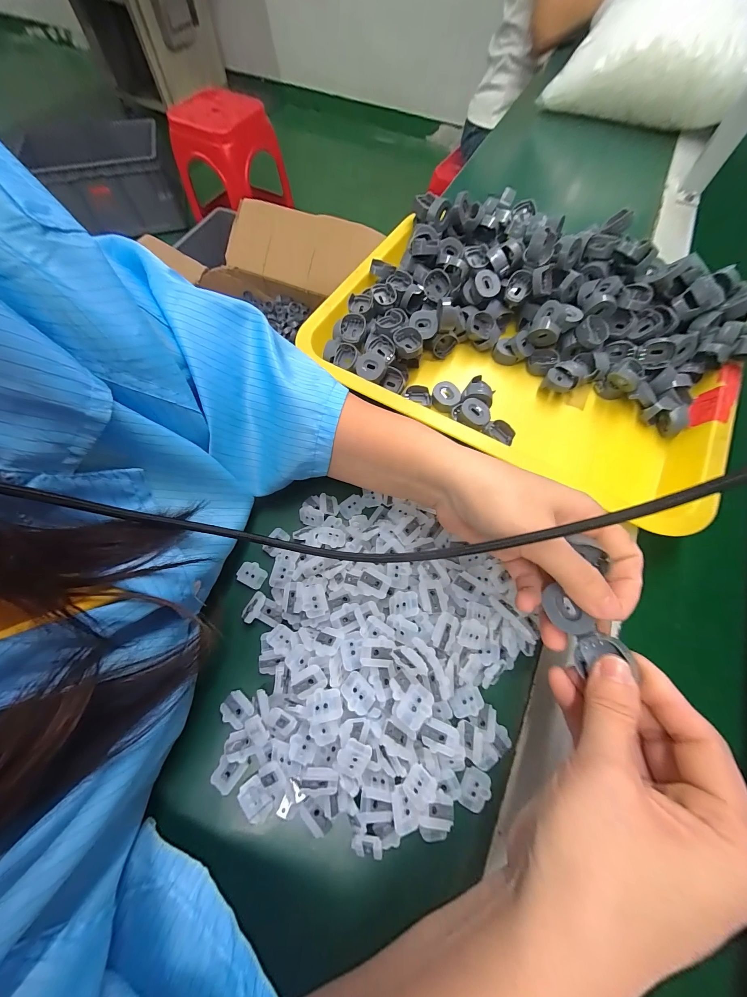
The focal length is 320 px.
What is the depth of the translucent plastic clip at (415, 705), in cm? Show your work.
Edge pixels: (428, 690), (400, 727)
Actual span ≈ 2.7 cm
Span in the image = sqrt((428 - 400)^2 + (727 - 690)^2) = 46 px
Distance = focal length * actual span / span in the image = 320 * 2.7 / 46 = 18.8 cm
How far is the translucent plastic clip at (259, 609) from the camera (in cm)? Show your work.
Edge pixels: (242, 613), (282, 613)
Actual span ≈ 3.0 cm
Span in the image = 282 - 242 = 40 px
Distance = focal length * actual span / span in the image = 320 * 3.0 / 40 = 24.0 cm
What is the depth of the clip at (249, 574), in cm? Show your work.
Edge pixels: (240, 567), (264, 581)
Actual span ≈ 2.2 cm
Span in the image = sqrt((264 - 240)^2 + (581 - 567)^2) = 28 px
Distance = focal length * actual span / span in the image = 320 * 2.2 / 28 = 25.1 cm
